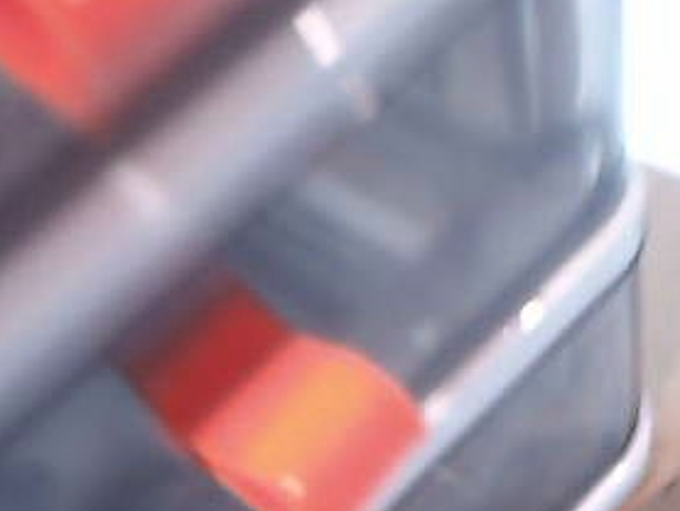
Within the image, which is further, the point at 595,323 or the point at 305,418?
the point at 595,323

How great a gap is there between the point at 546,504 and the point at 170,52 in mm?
104

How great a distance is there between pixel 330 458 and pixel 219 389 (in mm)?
12

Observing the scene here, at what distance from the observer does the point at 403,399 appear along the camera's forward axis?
0.327ft

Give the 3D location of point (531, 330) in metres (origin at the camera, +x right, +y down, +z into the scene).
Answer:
(0.023, 0.009, 0.133)

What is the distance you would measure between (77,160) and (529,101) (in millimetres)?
56

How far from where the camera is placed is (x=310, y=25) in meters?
0.093

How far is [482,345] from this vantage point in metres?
0.130

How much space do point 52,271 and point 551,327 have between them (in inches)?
2.80

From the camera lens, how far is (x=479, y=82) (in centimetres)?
11.6

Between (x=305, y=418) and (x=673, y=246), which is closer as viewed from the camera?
(x=305, y=418)

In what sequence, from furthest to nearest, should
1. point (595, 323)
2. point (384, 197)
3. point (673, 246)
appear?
point (673, 246) > point (595, 323) > point (384, 197)

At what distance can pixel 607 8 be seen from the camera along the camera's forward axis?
0.123 m

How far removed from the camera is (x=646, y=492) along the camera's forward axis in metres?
0.176

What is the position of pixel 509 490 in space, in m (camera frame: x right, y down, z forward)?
(0.024, 0.033, 0.155)

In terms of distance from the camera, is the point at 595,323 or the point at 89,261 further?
the point at 595,323

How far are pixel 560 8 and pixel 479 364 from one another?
4.0cm

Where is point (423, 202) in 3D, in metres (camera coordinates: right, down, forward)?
(0.009, -0.005, 0.118)

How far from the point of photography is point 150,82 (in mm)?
84

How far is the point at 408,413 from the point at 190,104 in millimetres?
34

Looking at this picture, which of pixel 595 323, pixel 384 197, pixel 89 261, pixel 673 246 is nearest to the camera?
pixel 89 261

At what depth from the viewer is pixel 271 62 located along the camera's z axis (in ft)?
0.299

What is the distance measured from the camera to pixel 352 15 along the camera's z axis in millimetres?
95
